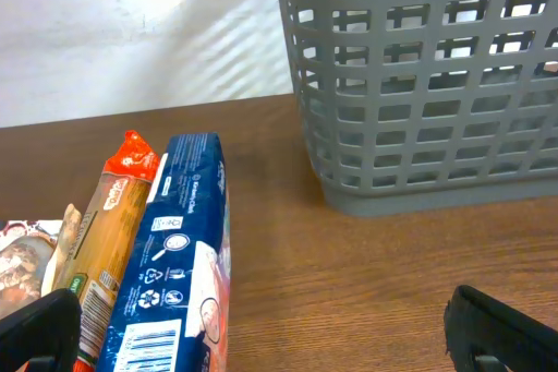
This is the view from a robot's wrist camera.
right or left: gripper position relative to the blue snack packet located at <176, 280> in the photo?
Options: right | left
right
Are the parallel jaws to the right of the orange-red packet located at <111, 237>?
Options: No | Yes
Yes
